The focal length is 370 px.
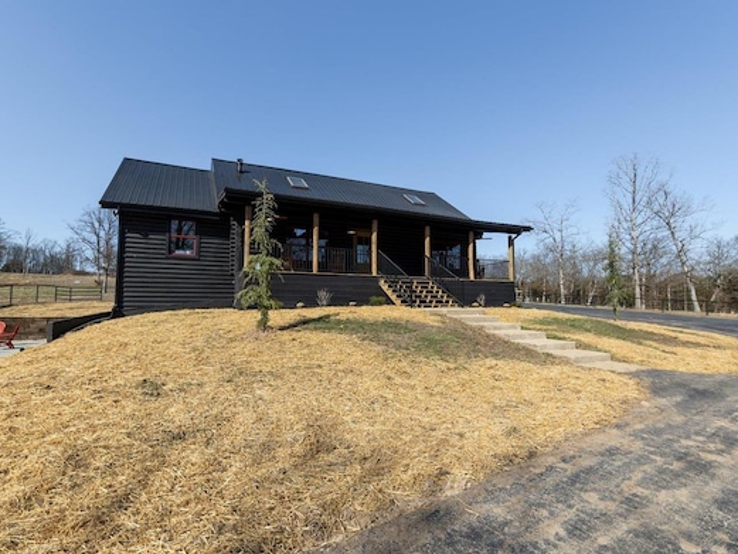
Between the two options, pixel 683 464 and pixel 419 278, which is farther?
pixel 419 278

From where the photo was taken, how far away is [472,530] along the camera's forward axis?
95.4 inches

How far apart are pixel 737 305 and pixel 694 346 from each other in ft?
75.0

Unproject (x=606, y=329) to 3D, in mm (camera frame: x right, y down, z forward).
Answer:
(7866, 1751, 12508)

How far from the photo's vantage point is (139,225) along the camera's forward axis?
1285cm

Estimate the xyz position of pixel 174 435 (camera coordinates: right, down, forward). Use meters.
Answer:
(-1.87, 1.53, 3.45)

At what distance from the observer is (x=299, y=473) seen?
297 centimetres

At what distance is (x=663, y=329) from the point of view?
48.2 ft

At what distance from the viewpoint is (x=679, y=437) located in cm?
428

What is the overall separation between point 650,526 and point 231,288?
44.9 ft

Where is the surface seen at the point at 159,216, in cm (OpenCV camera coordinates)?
(-764, -220, 1308)

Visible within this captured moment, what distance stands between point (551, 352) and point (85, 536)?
914 centimetres

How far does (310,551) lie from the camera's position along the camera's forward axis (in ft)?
7.06

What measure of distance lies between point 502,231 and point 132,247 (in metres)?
15.4

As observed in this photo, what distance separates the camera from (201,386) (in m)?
4.77

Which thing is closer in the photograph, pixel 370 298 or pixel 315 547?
pixel 315 547

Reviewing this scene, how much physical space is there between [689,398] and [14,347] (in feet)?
53.8

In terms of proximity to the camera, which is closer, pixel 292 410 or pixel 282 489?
pixel 282 489

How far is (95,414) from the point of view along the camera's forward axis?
3737 mm

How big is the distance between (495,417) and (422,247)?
13.8 m

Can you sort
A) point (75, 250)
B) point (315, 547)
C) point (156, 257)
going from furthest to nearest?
1. point (75, 250)
2. point (156, 257)
3. point (315, 547)

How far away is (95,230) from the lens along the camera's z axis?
37015 mm

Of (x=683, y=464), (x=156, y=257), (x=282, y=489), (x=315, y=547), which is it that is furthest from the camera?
(x=156, y=257)
